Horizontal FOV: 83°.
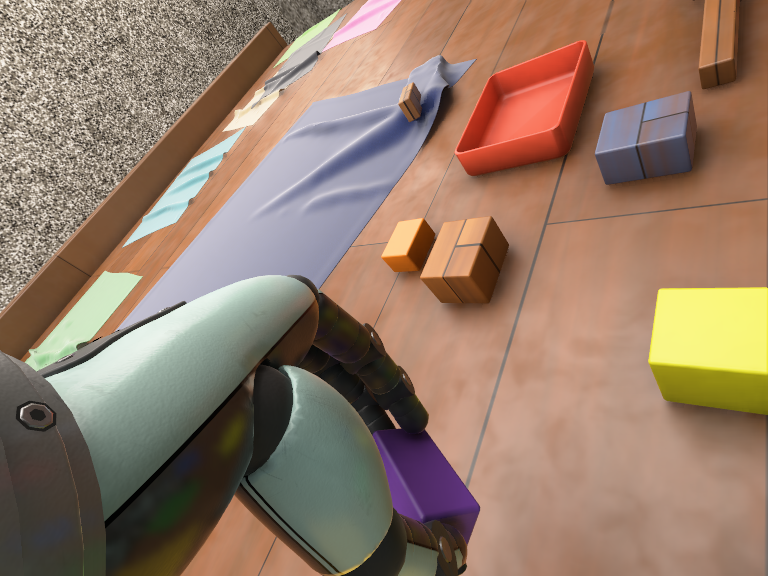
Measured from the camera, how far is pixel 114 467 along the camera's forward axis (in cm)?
5.5

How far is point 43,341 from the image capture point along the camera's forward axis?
3.805 ft

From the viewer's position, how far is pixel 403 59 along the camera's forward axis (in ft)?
2.741

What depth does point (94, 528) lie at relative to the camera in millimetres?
50

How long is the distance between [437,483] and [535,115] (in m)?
0.417

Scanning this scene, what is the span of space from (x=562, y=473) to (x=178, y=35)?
2477mm

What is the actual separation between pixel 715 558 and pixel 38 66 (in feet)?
7.553

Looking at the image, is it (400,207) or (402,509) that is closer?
(402,509)

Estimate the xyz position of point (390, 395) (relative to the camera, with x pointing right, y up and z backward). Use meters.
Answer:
(0.003, -0.045, -0.183)

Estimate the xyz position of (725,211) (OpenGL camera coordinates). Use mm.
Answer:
(220, 49, -279)

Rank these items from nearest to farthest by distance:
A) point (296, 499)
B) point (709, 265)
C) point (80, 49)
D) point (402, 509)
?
point (296, 499) < point (402, 509) < point (709, 265) < point (80, 49)

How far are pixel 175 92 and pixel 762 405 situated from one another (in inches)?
93.86

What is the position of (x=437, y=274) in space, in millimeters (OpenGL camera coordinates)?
(43, 11, -344)

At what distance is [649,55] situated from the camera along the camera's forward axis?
41.6 cm

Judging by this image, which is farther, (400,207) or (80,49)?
(80,49)

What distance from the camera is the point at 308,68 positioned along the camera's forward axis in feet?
4.253

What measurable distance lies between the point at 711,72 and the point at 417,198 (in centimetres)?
28.0

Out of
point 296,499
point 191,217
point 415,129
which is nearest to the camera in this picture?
point 296,499

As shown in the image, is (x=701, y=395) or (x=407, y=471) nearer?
(x=407, y=471)

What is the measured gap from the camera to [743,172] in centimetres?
28.8

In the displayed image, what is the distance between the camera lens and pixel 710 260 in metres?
0.265

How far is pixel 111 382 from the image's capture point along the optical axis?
0.210ft

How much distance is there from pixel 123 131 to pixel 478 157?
6.463 ft
